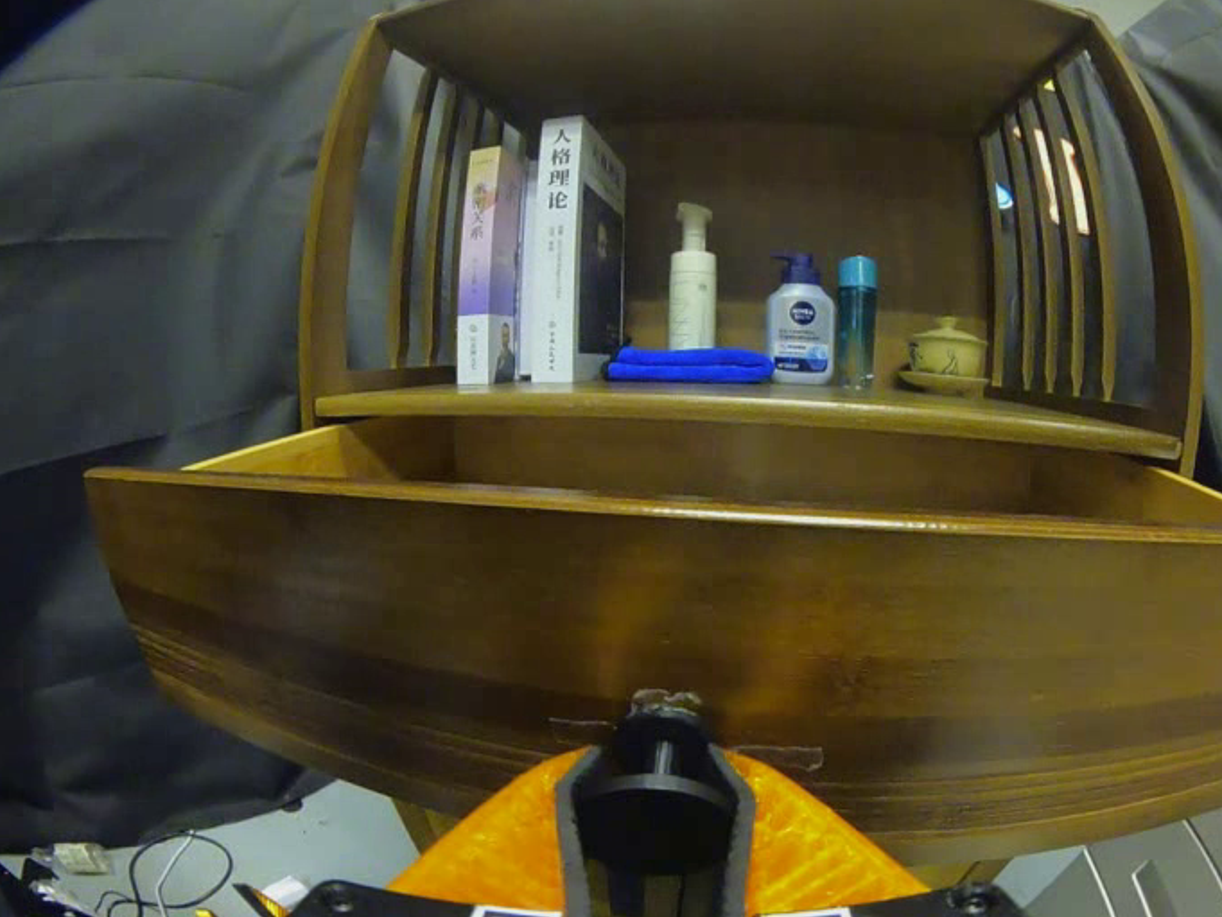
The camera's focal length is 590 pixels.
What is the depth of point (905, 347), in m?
0.571
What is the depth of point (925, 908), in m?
0.062
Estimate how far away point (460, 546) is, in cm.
14.6
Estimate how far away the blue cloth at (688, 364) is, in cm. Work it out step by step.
Actual size ≈ 13.3 cm
Opposite edges: (609, 364), (772, 366)
Size in the image = sqrt((772 - 609)^2 + (366 - 364)^2) = 163 px
Distance = focal length * actual size / size in the image = 590 * 13.3 / 163 = 48.1 cm
